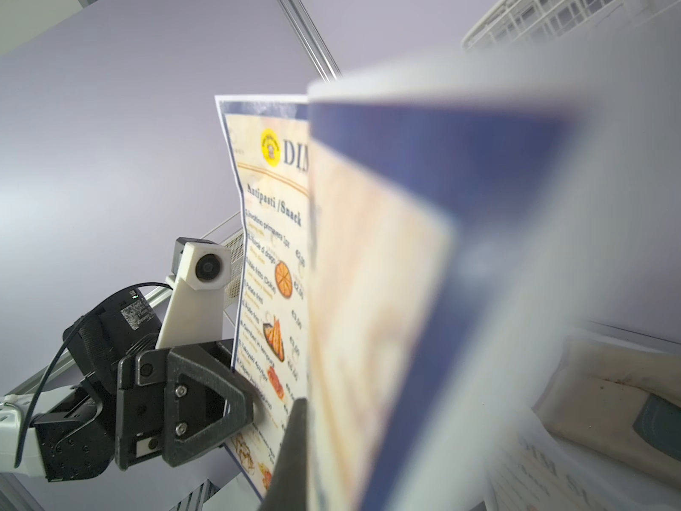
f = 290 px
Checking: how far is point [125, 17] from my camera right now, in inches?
21.3 inches
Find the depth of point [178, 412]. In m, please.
0.174 metres
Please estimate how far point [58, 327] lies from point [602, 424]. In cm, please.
88.0 centimetres
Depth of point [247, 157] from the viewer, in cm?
12.7 centimetres
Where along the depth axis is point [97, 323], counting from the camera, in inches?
8.8 inches
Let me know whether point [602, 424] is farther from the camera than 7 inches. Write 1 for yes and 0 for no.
1
